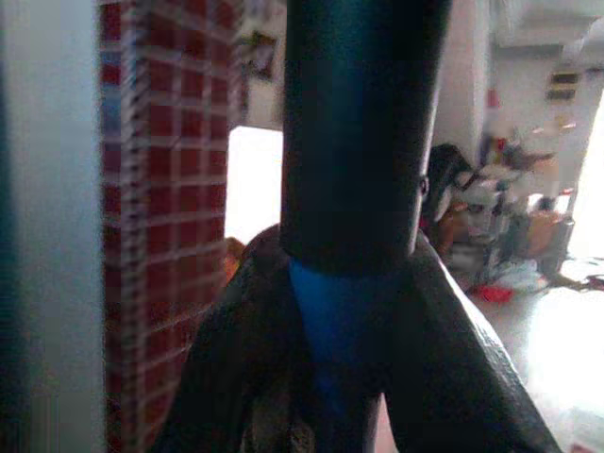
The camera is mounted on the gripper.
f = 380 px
closer to viewer point (x=276, y=437) vs point (x=95, y=110)	point (x=276, y=437)
real distance point (x=56, y=93) to point (x=179, y=64)	20.0 centimeters
point (x=78, y=96) ↔ point (x=139, y=41) distance	13.7 centimeters
point (x=78, y=96) range from camera	48.9 centimeters
point (x=276, y=437)–point (x=95, y=110) distance	50.8 centimeters
point (x=88, y=235) range from camera	51.7 centimeters
point (x=139, y=41) depth value	41.5 centimeters
point (x=179, y=64) range from camera	46.0 centimeters
